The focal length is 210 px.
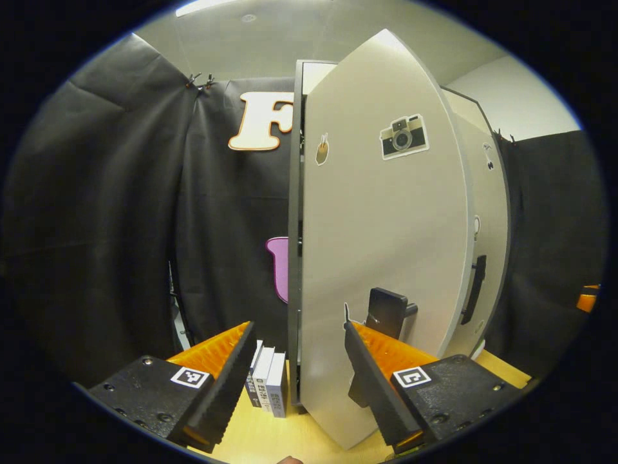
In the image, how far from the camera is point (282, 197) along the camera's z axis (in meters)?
0.68

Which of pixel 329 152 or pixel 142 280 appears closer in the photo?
pixel 329 152

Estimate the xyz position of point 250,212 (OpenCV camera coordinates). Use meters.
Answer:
(-0.199, -0.076, 0.674)

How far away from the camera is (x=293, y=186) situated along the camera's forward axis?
1.058 feet

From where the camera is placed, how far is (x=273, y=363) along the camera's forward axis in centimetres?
44.7

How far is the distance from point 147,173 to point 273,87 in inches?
24.13

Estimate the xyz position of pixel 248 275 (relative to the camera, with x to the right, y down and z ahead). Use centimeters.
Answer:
(-21.1, 17.3, 68.4)

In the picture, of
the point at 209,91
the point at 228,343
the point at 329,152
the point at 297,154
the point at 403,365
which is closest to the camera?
the point at 403,365

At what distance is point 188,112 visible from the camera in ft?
1.85

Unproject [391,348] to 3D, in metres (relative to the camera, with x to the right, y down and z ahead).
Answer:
(0.049, 0.077, 0.095)

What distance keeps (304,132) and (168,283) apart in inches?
25.24

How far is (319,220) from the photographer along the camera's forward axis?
28.7cm

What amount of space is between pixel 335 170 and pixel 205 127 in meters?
0.67

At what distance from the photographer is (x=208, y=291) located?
2.116ft

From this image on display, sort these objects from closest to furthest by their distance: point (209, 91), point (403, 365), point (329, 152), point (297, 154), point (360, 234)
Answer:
point (403, 365) → point (360, 234) → point (329, 152) → point (297, 154) → point (209, 91)

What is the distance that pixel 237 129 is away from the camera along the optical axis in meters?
0.63

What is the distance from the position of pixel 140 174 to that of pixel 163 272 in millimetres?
341

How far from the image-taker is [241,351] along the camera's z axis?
94mm

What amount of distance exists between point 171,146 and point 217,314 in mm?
694

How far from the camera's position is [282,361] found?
1.511ft

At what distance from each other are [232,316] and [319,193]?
2.116 ft

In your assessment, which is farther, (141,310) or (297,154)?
(141,310)

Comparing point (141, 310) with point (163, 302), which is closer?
point (141, 310)
